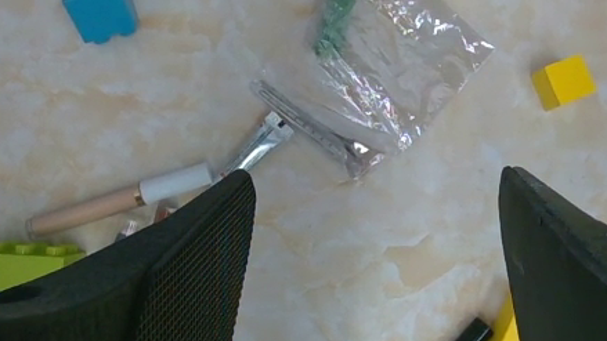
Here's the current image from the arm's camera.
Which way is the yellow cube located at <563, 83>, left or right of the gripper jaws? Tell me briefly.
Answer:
For alignment with the yellow cube located at <563, 83>, the direction of travel is right.
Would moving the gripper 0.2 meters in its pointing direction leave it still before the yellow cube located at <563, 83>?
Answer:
no
